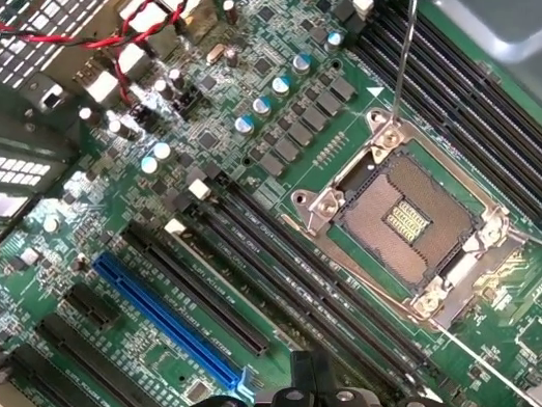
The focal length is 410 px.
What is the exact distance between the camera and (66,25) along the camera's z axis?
6.50 inches

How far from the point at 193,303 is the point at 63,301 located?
6.5 centimetres

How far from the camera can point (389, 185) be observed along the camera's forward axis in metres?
0.206

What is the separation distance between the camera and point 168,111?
8.18 inches

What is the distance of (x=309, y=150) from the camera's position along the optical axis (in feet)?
0.682

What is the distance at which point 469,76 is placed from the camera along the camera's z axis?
20.5 cm

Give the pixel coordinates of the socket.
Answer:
(405, 218)

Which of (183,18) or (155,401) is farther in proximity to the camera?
(155,401)

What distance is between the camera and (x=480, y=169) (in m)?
0.207

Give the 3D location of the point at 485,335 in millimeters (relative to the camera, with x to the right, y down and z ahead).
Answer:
(112, 69, 207)

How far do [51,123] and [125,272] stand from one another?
8.0 cm

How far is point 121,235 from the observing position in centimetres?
19.6

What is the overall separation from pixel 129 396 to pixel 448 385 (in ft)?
0.531

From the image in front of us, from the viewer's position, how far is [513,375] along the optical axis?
20.6 cm

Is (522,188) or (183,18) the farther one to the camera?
(522,188)

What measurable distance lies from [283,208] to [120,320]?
0.100 meters

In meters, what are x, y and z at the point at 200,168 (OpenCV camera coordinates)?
(-0.035, -0.017, 0.207)
